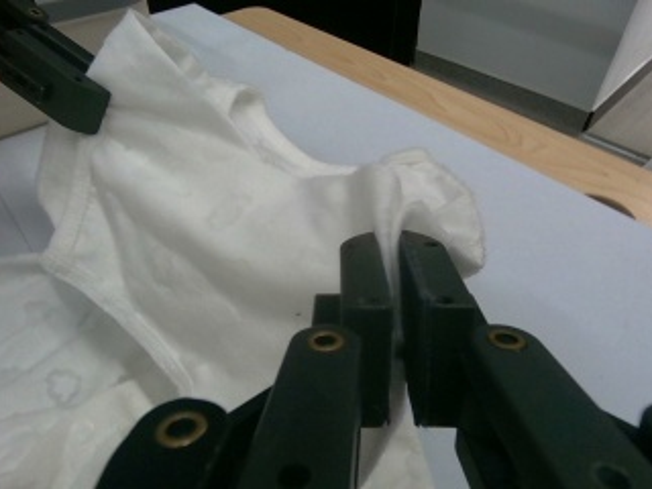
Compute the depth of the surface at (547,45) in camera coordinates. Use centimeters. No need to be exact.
146
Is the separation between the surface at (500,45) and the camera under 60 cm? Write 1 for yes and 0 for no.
0
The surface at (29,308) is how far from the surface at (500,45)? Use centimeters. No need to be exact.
173
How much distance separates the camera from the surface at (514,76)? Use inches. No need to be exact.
63
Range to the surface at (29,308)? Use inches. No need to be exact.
10
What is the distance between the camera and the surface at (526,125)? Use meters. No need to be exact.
0.41
